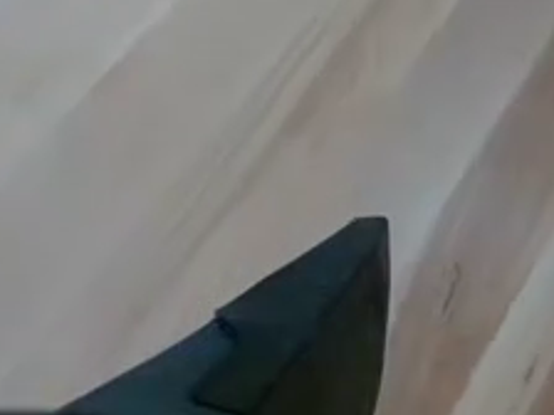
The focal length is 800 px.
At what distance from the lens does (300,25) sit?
0.337m

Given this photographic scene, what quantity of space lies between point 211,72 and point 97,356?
0.369 ft

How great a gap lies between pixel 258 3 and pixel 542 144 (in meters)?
0.134

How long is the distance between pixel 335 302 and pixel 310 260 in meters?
0.014

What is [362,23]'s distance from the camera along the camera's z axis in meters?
0.338

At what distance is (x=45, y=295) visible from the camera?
308 millimetres

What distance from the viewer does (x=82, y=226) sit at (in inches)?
12.39

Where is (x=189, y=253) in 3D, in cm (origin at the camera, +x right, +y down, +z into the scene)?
(-3.0, 1.6, 31.3)

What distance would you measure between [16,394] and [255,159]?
112 mm

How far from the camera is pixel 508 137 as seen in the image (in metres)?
0.329

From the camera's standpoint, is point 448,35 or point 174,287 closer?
point 174,287

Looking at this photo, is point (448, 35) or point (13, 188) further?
point (448, 35)

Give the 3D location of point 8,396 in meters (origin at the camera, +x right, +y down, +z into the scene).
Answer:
(-0.084, 0.061, 0.301)

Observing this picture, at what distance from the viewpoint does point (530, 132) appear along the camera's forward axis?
0.330m

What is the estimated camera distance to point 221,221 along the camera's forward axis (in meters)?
0.317

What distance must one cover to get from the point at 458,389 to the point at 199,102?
0.149 meters

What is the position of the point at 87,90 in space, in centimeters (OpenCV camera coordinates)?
(-6.9, -4.5, 32.6)

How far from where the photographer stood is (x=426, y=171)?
0.324m

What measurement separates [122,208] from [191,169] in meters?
0.028

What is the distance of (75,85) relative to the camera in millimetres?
327

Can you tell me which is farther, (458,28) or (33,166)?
(458,28)
